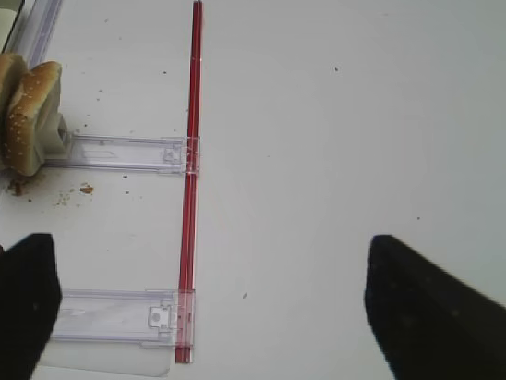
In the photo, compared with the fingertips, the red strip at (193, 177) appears higher.
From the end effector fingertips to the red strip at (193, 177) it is 0.28 metres.
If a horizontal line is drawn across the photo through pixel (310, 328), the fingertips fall above it.
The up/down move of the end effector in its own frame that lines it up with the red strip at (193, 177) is 0.10 metres down.
